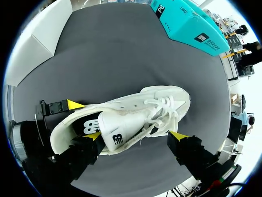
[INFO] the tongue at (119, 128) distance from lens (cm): 9
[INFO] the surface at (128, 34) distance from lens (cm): 20
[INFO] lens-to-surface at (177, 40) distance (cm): 24
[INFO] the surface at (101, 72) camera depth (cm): 18
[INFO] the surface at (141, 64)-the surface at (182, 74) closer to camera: surface at (141, 64)
